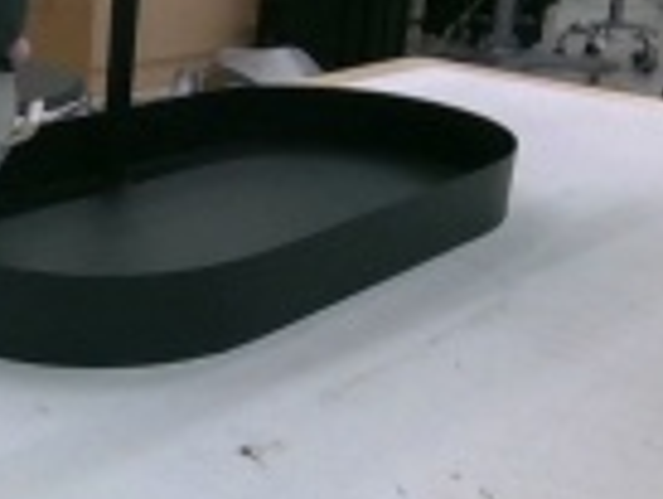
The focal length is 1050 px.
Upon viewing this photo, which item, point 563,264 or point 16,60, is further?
point 563,264

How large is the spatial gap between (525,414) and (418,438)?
0.036m

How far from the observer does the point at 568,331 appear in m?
0.366

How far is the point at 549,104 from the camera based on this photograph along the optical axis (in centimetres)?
67.6

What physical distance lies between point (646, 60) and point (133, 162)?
360.7cm

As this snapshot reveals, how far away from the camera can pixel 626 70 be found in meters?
3.809

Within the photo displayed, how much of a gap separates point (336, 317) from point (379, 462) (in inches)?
3.46

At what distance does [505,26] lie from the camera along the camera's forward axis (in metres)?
3.718

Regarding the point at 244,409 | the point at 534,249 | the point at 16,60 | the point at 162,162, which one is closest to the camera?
the point at 244,409

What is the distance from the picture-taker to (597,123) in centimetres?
64.0

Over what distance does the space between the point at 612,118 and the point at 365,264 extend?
0.332m

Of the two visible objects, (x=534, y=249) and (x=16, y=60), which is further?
(x=534, y=249)

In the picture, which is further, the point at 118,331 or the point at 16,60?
the point at 16,60

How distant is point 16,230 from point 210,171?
4.63 inches

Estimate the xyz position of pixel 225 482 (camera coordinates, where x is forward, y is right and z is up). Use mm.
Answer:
(259, -27, -57)

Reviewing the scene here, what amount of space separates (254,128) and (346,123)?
0.047 metres

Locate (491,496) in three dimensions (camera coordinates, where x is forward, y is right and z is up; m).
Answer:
(0.269, 0.037, -0.060)

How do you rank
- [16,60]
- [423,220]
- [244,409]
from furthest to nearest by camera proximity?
[423,220] → [16,60] → [244,409]

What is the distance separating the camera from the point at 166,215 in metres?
0.429

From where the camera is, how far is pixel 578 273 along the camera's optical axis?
16.32 inches

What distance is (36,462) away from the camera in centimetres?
25.5

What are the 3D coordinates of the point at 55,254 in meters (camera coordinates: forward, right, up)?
(0.380, -0.102, -0.002)

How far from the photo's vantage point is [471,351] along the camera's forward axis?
1.124 ft
